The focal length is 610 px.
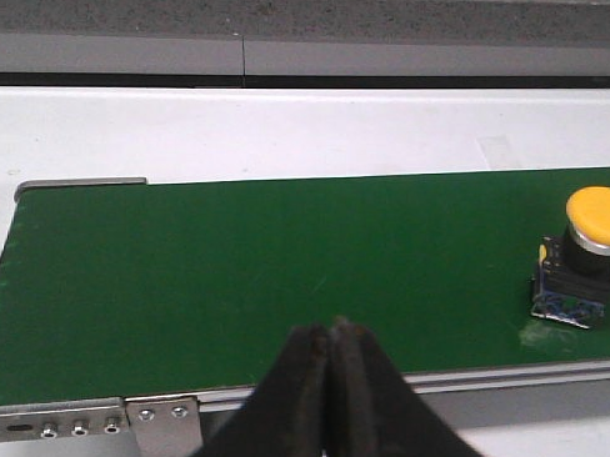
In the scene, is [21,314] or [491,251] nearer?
[21,314]

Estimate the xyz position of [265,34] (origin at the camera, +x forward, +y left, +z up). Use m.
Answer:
(0.548, 0.035, 0.173)

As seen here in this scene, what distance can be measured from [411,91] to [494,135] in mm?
94

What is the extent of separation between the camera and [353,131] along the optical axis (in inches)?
21.78

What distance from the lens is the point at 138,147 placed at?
1.714 ft

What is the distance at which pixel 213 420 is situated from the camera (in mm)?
366

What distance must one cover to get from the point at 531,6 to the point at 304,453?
0.552 meters

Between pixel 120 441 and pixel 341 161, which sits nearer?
pixel 120 441

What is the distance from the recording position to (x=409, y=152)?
0.537 meters

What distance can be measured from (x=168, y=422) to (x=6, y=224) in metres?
0.233

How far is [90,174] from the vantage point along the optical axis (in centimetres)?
49.9

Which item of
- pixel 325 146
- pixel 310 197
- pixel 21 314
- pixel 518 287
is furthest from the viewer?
pixel 325 146

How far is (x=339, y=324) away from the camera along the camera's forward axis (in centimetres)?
11.6

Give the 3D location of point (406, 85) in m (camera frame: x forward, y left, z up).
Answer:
(0.606, -0.101, 0.142)

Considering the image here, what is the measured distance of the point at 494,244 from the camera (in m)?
0.375

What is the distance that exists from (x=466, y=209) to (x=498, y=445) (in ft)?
0.475

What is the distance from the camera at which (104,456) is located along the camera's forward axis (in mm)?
348

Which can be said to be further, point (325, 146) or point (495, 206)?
point (325, 146)

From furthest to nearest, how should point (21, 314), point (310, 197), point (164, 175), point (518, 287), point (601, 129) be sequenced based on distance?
point (601, 129), point (164, 175), point (310, 197), point (518, 287), point (21, 314)

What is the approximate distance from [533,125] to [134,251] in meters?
0.395

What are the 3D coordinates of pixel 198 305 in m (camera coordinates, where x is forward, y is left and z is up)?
(0.334, 0.058, -0.042)

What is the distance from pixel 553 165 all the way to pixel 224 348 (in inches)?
14.12

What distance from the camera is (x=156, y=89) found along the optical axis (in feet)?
1.906
